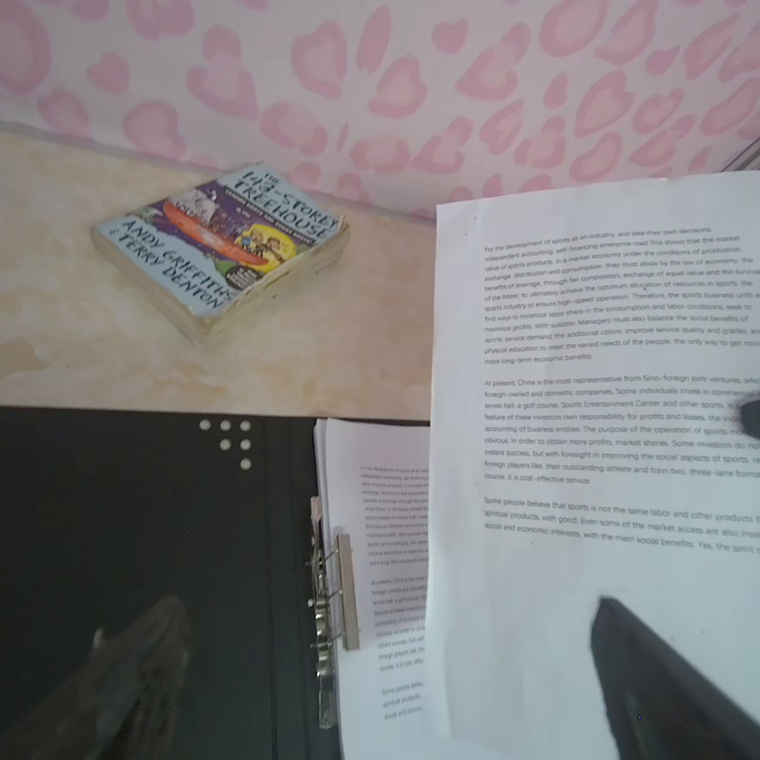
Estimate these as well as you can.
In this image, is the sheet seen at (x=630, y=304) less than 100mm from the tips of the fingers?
no
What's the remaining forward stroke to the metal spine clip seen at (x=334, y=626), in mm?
126mm
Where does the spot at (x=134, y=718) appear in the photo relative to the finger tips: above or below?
below
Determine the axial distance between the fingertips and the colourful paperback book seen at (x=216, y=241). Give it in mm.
338mm
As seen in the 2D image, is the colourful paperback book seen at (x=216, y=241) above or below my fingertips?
above
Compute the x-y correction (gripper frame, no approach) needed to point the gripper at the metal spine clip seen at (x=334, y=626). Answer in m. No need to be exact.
left by 0.03m; down by 0.18m
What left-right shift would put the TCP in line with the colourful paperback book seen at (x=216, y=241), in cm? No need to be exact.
left by 15cm
